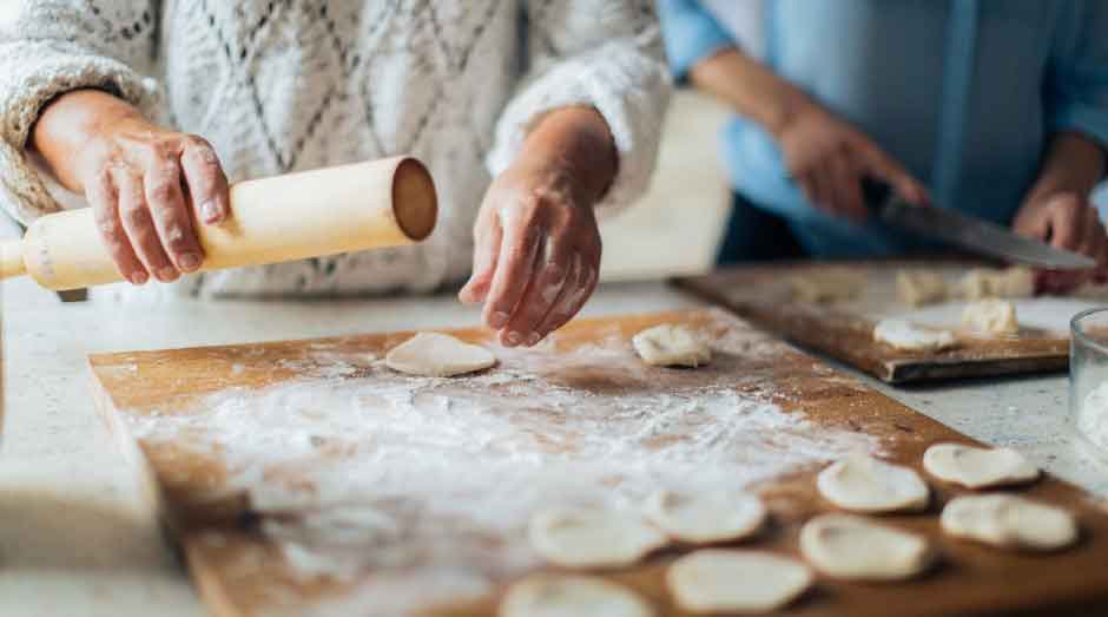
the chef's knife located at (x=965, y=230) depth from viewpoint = 64.2 in.
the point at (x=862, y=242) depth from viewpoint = 74.8 in.
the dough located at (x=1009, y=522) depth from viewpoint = 41.1 in.
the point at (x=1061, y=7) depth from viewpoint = 70.4 in.
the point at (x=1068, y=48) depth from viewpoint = 71.7 in.
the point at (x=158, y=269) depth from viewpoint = 47.9 in.
